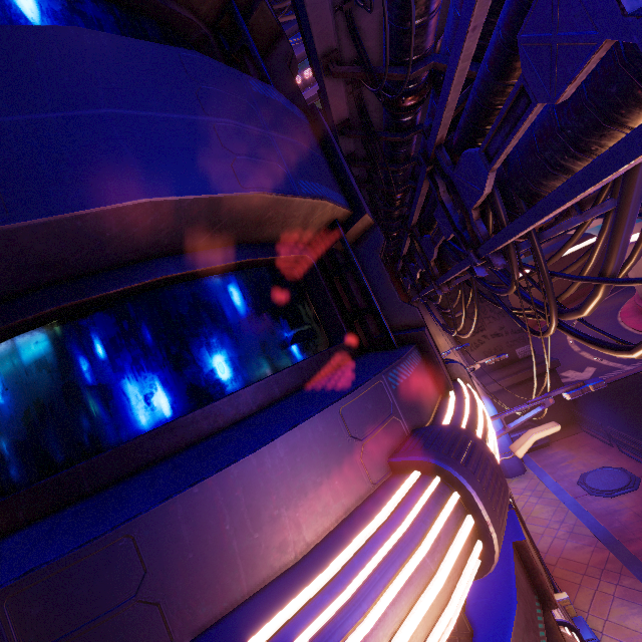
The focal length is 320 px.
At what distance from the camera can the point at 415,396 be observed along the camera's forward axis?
9.63 ft

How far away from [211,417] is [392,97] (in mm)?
5492

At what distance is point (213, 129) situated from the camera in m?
2.46

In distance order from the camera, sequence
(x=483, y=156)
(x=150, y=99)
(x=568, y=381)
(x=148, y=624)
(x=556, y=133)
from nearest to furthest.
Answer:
(x=148, y=624)
(x=150, y=99)
(x=556, y=133)
(x=483, y=156)
(x=568, y=381)

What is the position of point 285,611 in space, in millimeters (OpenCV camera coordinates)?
(-163, 1331, 1471)

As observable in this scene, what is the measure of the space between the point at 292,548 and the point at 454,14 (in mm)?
7224

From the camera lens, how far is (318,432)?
7.00 feet

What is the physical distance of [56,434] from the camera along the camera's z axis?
226 cm

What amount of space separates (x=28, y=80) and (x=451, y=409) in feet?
12.8

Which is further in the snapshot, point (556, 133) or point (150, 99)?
point (556, 133)

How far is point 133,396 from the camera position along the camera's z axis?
2.37m

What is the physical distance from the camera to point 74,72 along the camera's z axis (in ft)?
6.73

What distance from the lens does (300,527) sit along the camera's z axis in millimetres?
1891

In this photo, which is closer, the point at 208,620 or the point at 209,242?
the point at 208,620

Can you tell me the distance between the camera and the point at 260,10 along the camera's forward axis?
13.3 feet

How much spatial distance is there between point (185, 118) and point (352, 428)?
2558 millimetres

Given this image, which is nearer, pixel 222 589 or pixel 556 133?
pixel 222 589

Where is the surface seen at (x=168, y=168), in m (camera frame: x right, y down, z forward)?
(-1.03, -1.03, 2.16)

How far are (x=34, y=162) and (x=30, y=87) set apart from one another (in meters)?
0.51

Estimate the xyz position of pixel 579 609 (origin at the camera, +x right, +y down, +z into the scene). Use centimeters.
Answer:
(786, 878, 977)

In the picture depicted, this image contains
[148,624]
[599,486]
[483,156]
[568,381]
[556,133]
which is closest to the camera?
[148,624]

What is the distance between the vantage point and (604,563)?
35.3 ft

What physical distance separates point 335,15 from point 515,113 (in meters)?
3.56
